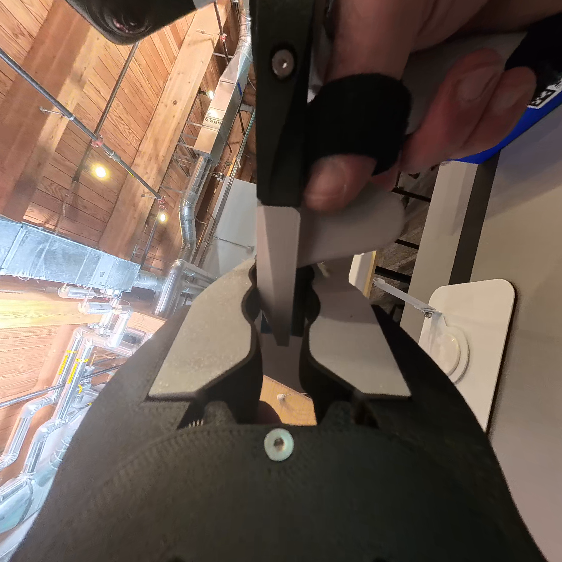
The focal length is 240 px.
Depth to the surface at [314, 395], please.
7.3 centimetres
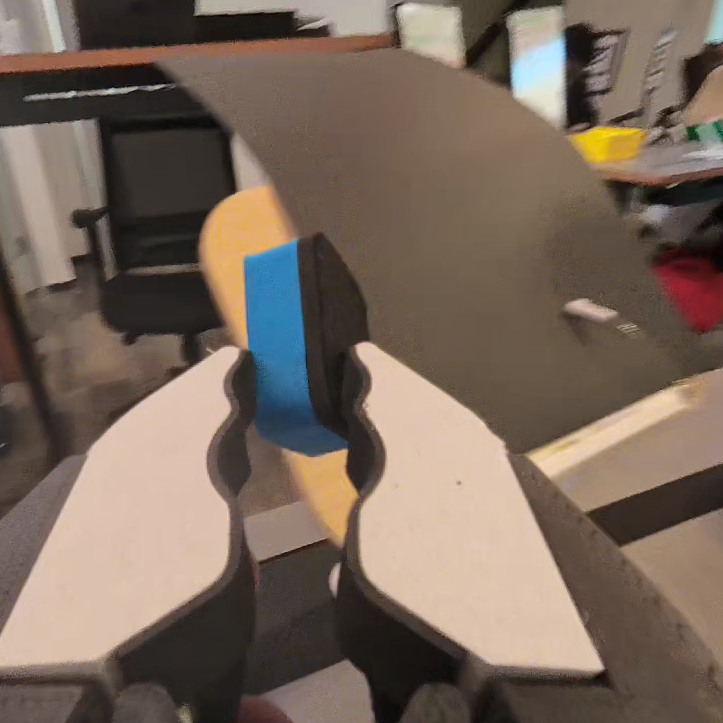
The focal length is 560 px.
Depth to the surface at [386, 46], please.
145.3 centimetres
